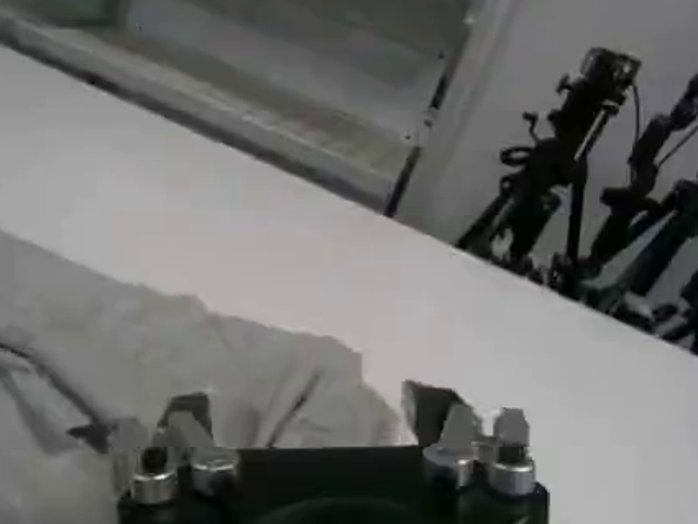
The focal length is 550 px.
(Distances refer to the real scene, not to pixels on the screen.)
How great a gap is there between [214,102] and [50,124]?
1.879ft

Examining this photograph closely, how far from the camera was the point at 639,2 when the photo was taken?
52.26 inches

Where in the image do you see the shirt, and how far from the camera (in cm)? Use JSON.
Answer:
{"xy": [99, 368], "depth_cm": 28.3}

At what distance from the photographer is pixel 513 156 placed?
49.65 inches

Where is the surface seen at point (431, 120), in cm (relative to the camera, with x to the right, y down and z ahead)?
(12.9, -22.5, 89.6)

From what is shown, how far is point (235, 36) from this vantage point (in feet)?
4.614

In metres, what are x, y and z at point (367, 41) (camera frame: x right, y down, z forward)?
(0.040, -0.523, 1.327)

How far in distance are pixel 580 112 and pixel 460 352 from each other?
77.0 cm

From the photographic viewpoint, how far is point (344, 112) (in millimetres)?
1393

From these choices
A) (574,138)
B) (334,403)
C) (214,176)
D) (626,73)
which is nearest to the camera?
(334,403)

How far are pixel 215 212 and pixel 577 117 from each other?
2.626 ft

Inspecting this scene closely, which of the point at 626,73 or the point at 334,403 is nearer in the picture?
the point at 334,403

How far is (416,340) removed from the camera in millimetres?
434

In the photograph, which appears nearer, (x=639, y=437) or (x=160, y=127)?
(x=639, y=437)

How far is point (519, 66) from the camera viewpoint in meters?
1.405

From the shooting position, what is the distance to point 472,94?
1.414 metres

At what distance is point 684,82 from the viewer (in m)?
1.360

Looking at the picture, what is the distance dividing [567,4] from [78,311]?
1.390m
